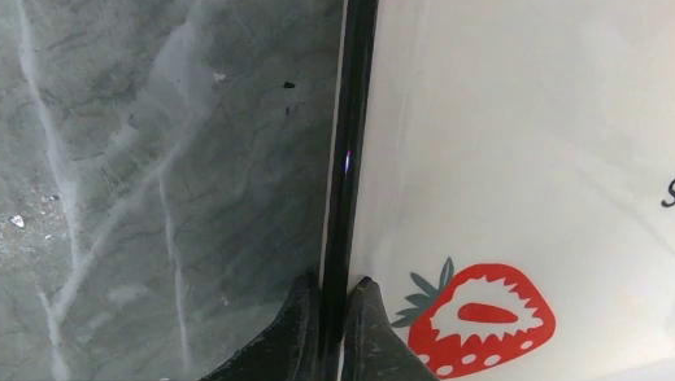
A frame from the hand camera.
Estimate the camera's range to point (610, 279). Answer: 18.9 centimetres
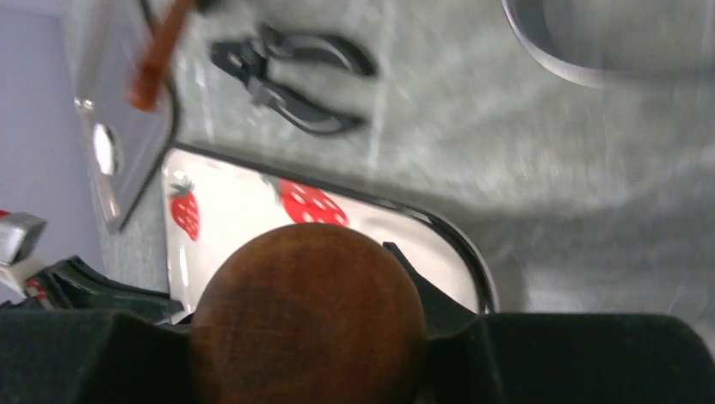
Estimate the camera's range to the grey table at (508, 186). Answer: 15.5 centimetres
